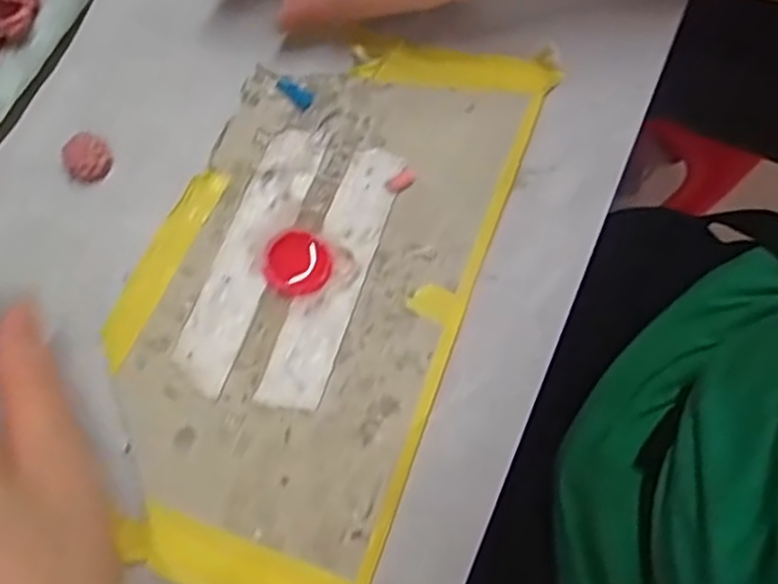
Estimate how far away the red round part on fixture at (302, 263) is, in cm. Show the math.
Edge pixels: (263, 264), (334, 264)
Physical span ≈ 2.9 cm
Span in the image = 334 - 263 = 71 px
Focal length ≈ 660 px
Depth = focal length * physical span / span in the image = 660 * 2.9 / 71 = 27.0 cm
